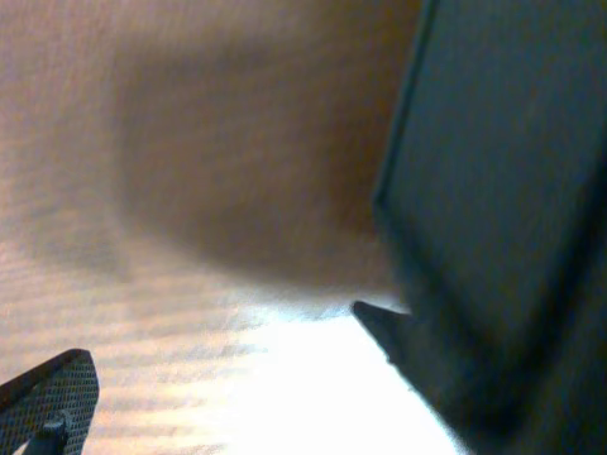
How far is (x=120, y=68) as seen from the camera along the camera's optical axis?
0.10 metres

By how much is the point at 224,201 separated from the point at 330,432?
0.248 feet

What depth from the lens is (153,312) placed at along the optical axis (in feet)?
0.39

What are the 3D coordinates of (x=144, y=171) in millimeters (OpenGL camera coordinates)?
(-43, 15, -109)

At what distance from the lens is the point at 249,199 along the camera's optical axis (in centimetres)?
10.9

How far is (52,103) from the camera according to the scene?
0.351 feet

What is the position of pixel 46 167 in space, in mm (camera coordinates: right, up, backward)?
(-73, 17, -112)

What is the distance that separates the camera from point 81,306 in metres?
0.12

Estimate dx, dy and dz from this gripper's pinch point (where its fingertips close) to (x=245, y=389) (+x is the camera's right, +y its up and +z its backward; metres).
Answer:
(-0.011, -0.015, -0.027)

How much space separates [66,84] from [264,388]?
102mm

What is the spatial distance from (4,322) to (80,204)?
50 millimetres

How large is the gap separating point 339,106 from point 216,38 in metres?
0.04

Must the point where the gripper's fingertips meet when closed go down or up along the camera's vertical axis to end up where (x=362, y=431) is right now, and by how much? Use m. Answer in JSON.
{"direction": "down", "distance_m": 0.026}

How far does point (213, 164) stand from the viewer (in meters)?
0.11

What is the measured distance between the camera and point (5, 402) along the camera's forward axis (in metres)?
0.06

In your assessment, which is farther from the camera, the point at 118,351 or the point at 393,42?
the point at 118,351

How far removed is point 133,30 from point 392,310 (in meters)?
0.10

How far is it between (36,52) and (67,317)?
0.251ft

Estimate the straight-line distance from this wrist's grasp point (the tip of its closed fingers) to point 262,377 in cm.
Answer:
2.8

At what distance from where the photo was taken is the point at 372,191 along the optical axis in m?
0.10

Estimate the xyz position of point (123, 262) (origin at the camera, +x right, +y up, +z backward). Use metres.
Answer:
(-0.052, -0.010, -0.116)

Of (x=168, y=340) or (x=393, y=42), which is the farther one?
(x=168, y=340)

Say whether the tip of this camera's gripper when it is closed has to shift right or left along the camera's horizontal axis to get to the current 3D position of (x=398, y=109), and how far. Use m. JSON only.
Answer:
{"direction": "right", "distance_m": 0.029}

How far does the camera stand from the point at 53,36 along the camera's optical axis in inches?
4.05
